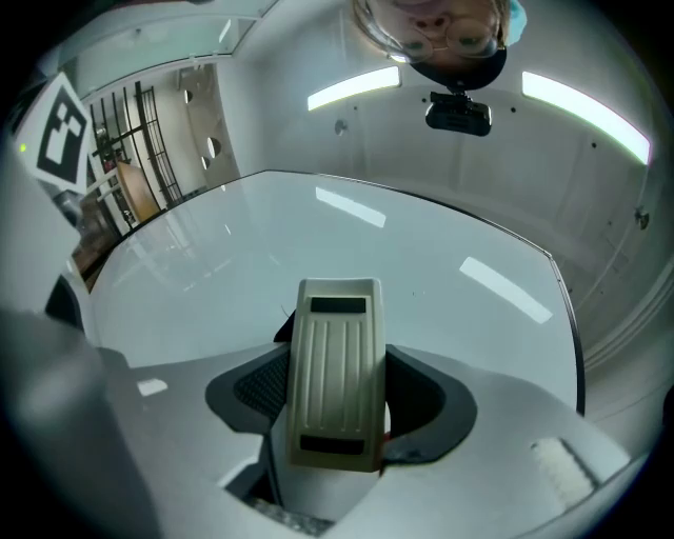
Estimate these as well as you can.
In terms of distance from the camera, does the spot at pixel (354, 127) exceed the spot at pixel (338, 345)? Return JSON.
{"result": true}
the camera and the spot at pixel (380, 326) less than 120 mm apart? Return JSON.
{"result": true}
Between the spot at pixel (237, 142) and the cream eraser at (338, 358), which is at greater depth? Return JSON.
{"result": "spot at pixel (237, 142)"}
